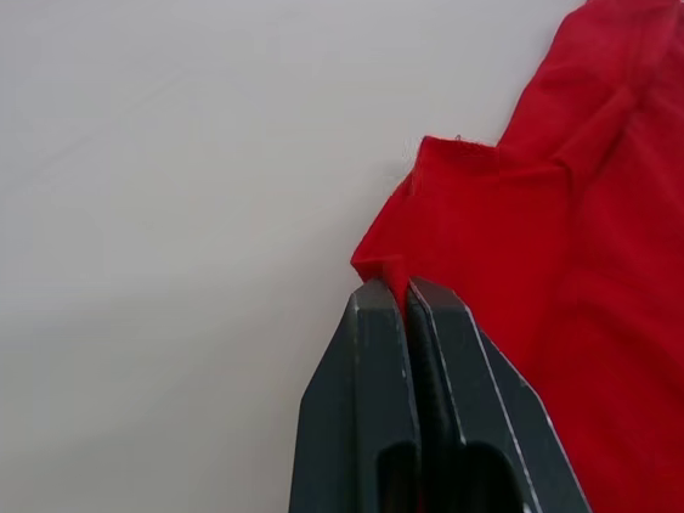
> The spot at (x=661, y=29) or the spot at (x=660, y=108): which one is nearer the camera? Reply in plain English.
The spot at (x=660, y=108) is closer to the camera.
> Report the depth value at the spot at (x=577, y=304). I need it in centimeters. Reply in plain English.
13.0 cm.
> Tell me if the spot at (x=456, y=176) is nearer to the camera than 30 cm. Return a boolean.
True
> Of the spot at (x=544, y=164) and the spot at (x=396, y=345), which sits deeper in the scene? Reply in plain English.
Farther: the spot at (x=544, y=164)
> Work out how far the spot at (x=529, y=152) is from the camera's viewpoint. I need it in centimeters. Reply in plain English.
Approximately 17.1 cm.
